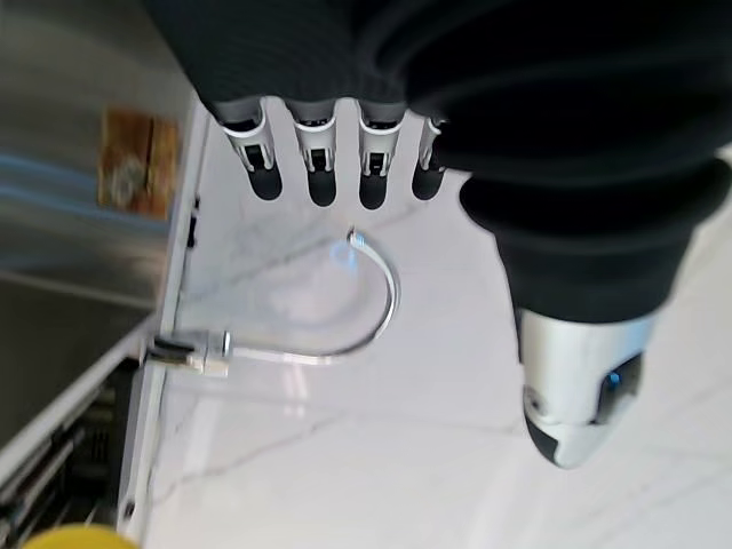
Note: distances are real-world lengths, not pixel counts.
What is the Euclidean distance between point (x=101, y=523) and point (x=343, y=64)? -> 55.9 centimeters.
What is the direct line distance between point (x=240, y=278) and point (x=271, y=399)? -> 21.6 centimeters.
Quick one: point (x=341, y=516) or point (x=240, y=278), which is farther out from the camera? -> Point (x=341, y=516).
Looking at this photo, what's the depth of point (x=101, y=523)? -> 41.6 centimeters.
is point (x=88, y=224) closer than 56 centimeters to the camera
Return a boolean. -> True
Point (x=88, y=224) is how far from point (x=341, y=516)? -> 65.5 centimeters.
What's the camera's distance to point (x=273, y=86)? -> 7.7 centimeters.
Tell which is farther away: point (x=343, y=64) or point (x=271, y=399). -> Point (x=271, y=399).
